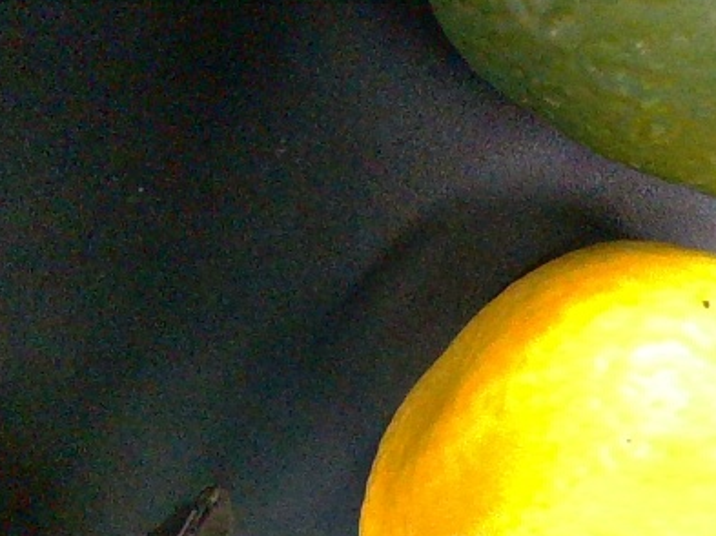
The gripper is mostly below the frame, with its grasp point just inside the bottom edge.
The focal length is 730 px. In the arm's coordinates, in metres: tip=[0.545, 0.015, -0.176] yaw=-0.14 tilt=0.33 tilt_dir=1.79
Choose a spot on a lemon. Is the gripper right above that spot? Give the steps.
Lemon: at (591, 463)
Where the gripper would land: (520, 516)
Error right in the image ≈ 0.010 m
Error up in the image ≈ 0.009 m
Image right, in the arm's axes = (cos(yaw), sin(yaw)) = (cos(-0.14), sin(-0.14)) = (0.990, -0.140)
Image up, in the arm's axes = (-sin(yaw), cos(yaw)) = (0.140, 0.990)
Move = error right × image right + error up × image up = 0.010 × (0.990, -0.140) + 0.009 × (0.140, 0.990) = (0.011, 0.008) m
Target = tip + move = (0.545, 0.015) + (0.011, 0.008) = (0.556, 0.023) m
Length of the move = √(0.011² + 0.008²) = 0.014 m
Lined up (within 0.02 m)? 0.014 < 0.02, so yes
